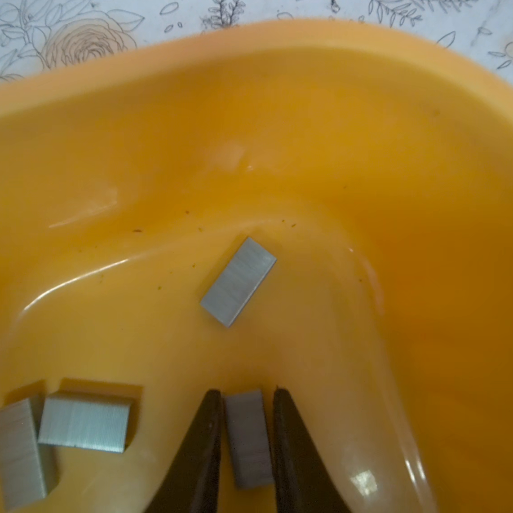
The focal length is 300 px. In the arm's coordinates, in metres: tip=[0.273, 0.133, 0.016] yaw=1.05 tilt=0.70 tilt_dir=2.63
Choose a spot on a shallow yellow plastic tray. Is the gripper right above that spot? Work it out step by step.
Shallow yellow plastic tray: pixel (39, 268)
Where the gripper would land: (244, 408)
Offset right in the picture ~ -0.066 m
Offset up in the picture ~ 0.041 m
Picture right, in the arm's axes = (cos(yaw), sin(yaw)) = (cos(1.05), sin(1.05)) = (0.498, 0.867)
Picture up, in the arm's axes = (-sin(yaw), cos(yaw)) = (-0.867, 0.498)
Move = offset right * picture right + offset up * picture up = -0.066 * (0.498, 0.867) + 0.041 * (-0.867, 0.498) = (-0.068, -0.037) m
Goal = tip + move = (0.273, 0.133) + (-0.068, -0.037) = (0.205, 0.096) m
Distance to move = sqrt((-0.068)**2 + (-0.037)**2) = 0.077 m
Lined up (within 0.02 m)? 0.077 >= 0.02, so no
